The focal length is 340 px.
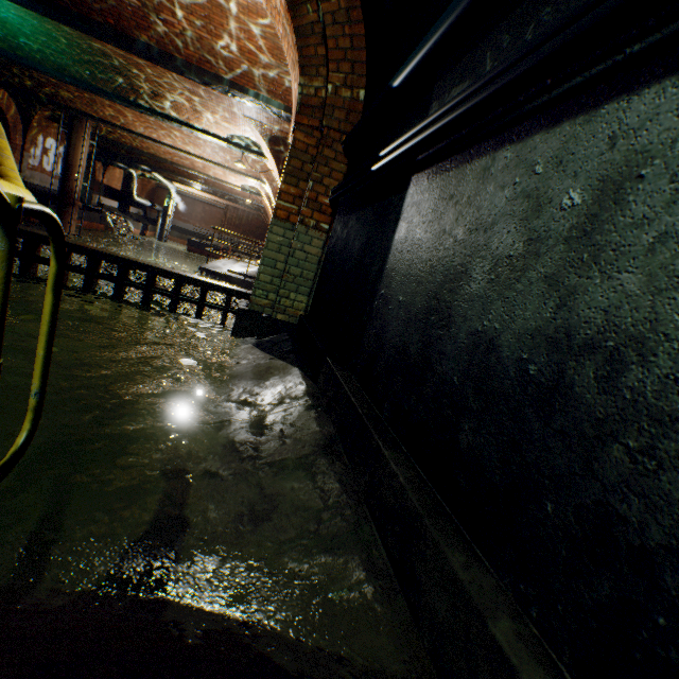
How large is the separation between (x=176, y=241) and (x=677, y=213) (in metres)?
47.6

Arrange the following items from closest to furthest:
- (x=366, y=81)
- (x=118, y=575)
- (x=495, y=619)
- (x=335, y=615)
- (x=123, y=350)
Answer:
(x=495, y=619)
(x=335, y=615)
(x=118, y=575)
(x=123, y=350)
(x=366, y=81)

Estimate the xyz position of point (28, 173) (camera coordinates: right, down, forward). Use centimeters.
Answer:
(-1821, -971, 1986)

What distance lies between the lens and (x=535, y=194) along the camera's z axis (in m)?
1.01

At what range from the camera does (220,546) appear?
118 cm

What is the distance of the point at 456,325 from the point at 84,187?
36.6 metres

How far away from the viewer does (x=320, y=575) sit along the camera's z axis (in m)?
1.04

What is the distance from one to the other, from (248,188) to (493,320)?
23413 millimetres

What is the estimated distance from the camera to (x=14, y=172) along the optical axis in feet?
17.3

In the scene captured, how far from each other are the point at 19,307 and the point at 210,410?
2.83 m

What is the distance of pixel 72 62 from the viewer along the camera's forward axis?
33.1 ft

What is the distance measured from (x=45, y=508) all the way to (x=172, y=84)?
40.1 feet

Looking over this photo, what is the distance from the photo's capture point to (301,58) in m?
3.51

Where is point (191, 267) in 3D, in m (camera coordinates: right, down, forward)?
(-14.73, -7.13, 33.78)

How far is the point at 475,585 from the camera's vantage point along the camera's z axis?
78cm

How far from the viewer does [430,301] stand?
1449mm

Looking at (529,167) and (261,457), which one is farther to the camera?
(261,457)

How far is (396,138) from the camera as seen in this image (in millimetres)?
2416

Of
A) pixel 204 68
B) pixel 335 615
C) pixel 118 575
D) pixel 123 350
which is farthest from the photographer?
pixel 204 68

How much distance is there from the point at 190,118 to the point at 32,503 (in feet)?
44.6

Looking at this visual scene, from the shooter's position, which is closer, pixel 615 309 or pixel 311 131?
pixel 615 309

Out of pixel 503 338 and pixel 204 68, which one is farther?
pixel 204 68

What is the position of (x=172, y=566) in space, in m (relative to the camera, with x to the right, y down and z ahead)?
(-0.55, 0.75, 1.12)
